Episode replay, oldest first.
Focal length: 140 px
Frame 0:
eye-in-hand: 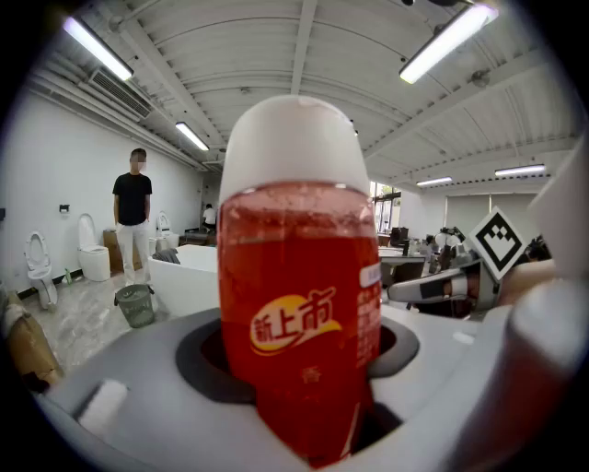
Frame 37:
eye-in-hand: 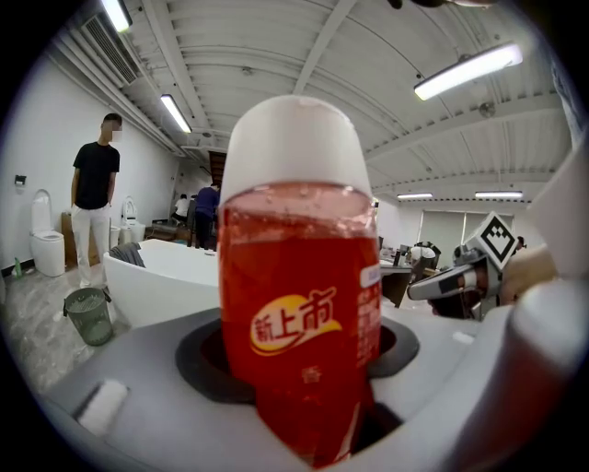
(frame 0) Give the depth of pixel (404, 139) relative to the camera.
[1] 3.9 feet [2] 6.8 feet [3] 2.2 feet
[2] 6.8 feet
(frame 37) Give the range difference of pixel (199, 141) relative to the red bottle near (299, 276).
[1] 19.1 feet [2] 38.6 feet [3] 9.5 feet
[3] 9.5 feet
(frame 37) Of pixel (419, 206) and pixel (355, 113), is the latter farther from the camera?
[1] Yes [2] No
[2] No
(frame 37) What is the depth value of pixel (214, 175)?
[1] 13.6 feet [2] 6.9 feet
[1] 13.6 feet
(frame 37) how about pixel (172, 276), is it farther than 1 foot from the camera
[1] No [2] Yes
[2] Yes
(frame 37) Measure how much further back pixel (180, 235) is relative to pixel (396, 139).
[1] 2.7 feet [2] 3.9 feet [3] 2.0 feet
[2] 3.9 feet
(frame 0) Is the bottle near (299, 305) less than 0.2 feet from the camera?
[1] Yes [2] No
[1] Yes
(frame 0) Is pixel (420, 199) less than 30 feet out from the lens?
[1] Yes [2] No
[1] Yes
